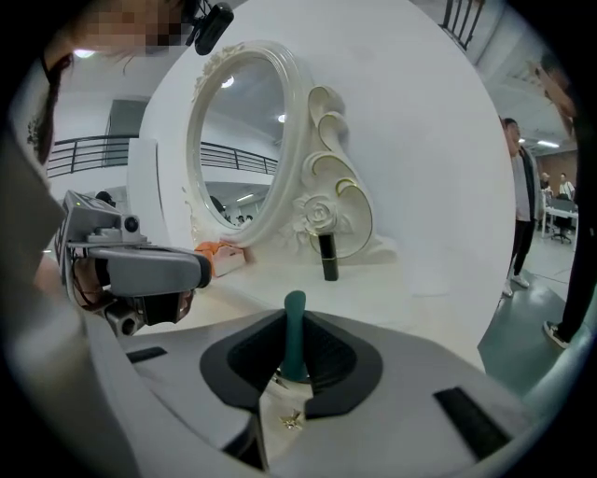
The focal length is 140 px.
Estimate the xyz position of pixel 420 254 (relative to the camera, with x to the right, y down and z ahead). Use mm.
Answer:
(200, 28, 192)

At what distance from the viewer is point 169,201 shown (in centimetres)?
68.4

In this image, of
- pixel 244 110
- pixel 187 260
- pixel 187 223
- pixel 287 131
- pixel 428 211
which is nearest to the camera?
pixel 187 260

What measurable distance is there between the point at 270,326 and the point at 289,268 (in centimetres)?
20.8

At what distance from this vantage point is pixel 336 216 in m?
0.21

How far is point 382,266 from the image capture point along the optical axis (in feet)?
0.71

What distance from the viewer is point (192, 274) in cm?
7.6

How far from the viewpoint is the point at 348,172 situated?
0.20 meters

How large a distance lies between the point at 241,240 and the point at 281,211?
143 millimetres

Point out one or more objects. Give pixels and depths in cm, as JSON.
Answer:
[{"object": "slim teal stick", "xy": [295, 331], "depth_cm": 9.5}]

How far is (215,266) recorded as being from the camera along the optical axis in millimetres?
294

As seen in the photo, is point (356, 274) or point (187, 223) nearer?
point (356, 274)

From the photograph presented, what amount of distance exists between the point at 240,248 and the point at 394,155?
383 millimetres

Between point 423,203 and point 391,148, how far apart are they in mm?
101

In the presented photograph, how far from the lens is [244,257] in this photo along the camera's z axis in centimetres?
36.2

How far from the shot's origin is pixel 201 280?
0.272 feet

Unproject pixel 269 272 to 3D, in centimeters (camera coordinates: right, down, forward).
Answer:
(-6.4, 7.4, 28.9)

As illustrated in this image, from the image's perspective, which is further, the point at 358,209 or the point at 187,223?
the point at 187,223
